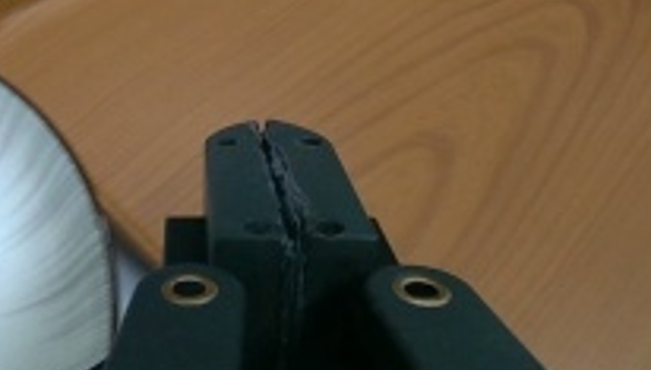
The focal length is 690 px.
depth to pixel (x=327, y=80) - 26.0 cm.
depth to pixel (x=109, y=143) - 21.1 cm.
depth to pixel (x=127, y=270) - 18.7 cm.
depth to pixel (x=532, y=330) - 22.0 cm.
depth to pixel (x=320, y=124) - 24.4 cm.
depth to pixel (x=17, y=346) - 15.6 cm.
